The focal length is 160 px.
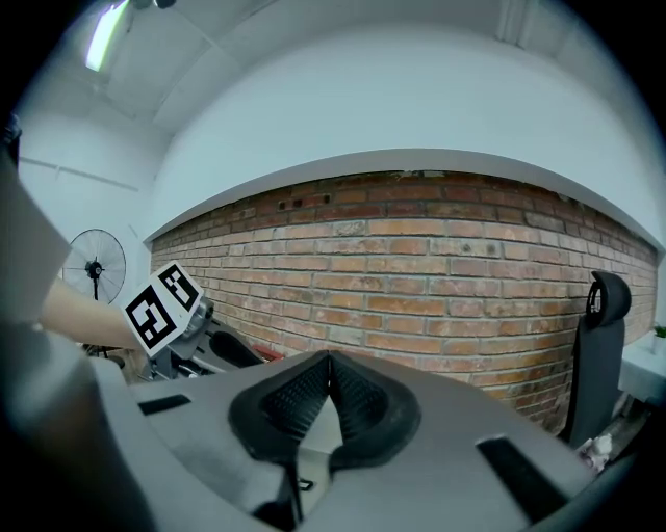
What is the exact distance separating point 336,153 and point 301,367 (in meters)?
0.466

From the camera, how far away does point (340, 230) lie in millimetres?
498

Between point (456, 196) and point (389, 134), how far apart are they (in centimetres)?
26.6

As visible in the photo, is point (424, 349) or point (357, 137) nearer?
point (357, 137)

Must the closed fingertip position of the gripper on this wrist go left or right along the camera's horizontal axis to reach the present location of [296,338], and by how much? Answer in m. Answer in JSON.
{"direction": "left", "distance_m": 0.127}

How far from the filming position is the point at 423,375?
6.9 cm

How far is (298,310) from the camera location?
53.5 cm

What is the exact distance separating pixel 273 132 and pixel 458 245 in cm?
72.3

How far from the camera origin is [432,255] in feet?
1.319

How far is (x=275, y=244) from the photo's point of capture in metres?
0.585

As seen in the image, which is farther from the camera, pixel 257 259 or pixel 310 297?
pixel 257 259

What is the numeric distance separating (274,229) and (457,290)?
65.7 centimetres

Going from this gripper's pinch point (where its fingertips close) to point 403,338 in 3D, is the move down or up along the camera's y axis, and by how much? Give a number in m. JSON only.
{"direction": "down", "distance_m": 0.147}

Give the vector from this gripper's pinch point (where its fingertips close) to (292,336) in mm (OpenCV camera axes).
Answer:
(-140, 188, 431)

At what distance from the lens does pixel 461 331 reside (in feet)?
1.175

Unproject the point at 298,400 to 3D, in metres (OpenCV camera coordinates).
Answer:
(-0.019, 0.072, 0.071)

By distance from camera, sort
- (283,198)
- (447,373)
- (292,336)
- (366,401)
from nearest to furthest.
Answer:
(366,401)
(447,373)
(292,336)
(283,198)

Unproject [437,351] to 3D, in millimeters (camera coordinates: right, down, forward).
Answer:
(302, 238, 378)

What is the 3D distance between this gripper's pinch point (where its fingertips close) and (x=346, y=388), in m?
0.034

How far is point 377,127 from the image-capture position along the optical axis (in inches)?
12.91

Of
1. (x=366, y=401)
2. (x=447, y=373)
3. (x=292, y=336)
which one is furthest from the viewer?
(x=292, y=336)

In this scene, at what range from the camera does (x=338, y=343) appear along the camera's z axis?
0.480m

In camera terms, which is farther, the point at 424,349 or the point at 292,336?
the point at 292,336

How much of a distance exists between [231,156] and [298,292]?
65.0cm

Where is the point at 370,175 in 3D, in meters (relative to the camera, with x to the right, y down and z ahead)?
(0.125, -0.315, 0.470)

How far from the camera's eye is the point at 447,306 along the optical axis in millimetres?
379

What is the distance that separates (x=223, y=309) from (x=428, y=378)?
2.861ft
